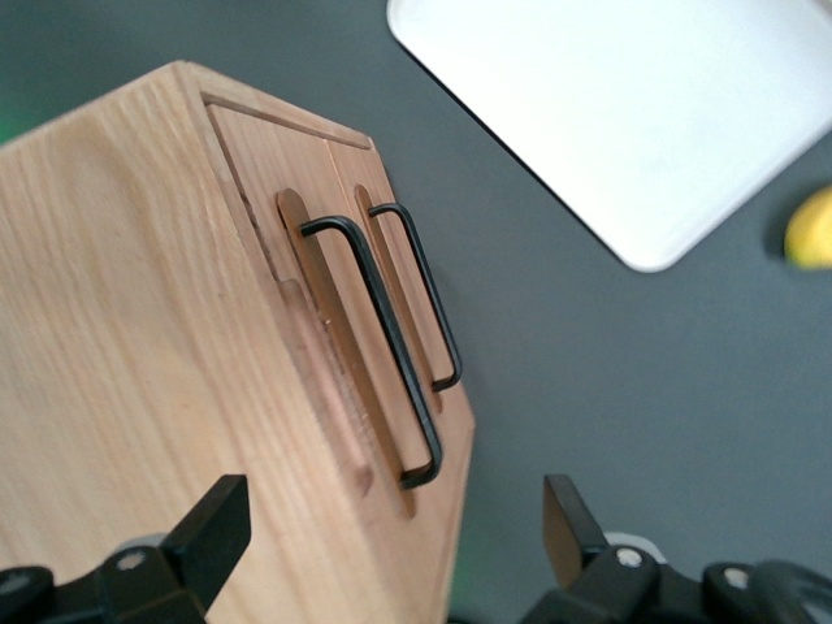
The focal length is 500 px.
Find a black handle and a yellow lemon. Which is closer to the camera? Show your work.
Black handle: at (414, 477), depth ≈ 30.4 cm
Yellow lemon: at (807, 246), depth ≈ 44.4 cm
Depths: 30.4 < 44.4
Closer to the camera: black handle
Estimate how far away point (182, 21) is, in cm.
53.3
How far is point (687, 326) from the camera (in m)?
0.515
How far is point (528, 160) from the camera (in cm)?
50.1
